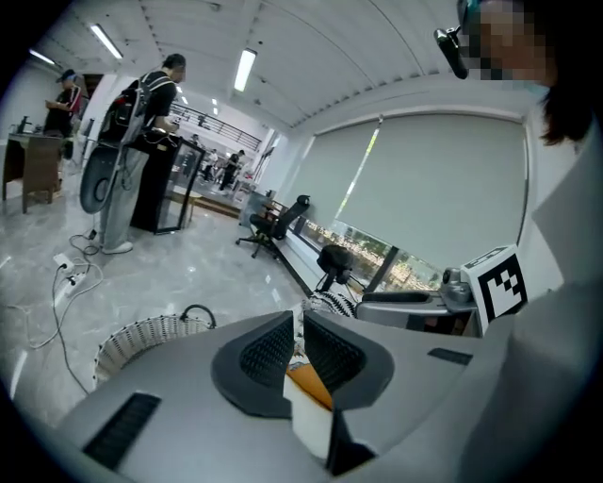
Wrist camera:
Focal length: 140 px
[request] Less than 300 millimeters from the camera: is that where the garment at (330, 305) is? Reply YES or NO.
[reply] NO
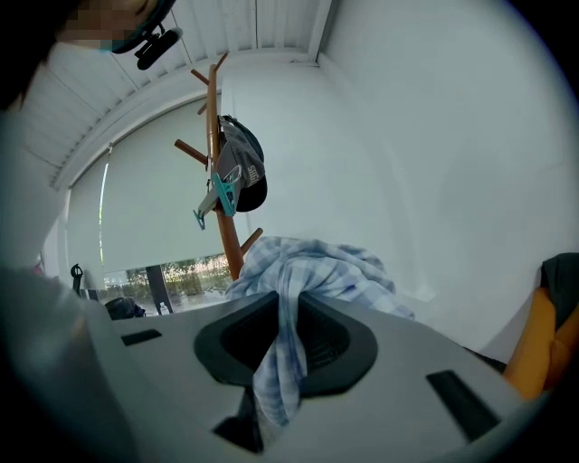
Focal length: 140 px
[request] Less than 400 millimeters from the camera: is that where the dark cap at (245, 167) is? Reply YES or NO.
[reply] YES
